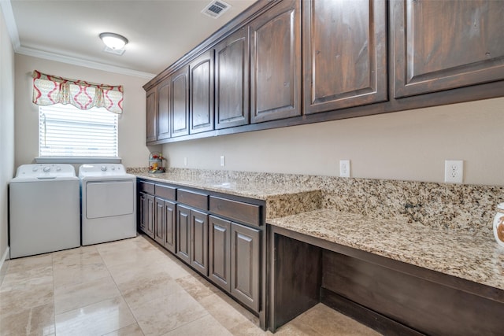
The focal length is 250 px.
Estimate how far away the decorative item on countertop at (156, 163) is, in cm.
433.6
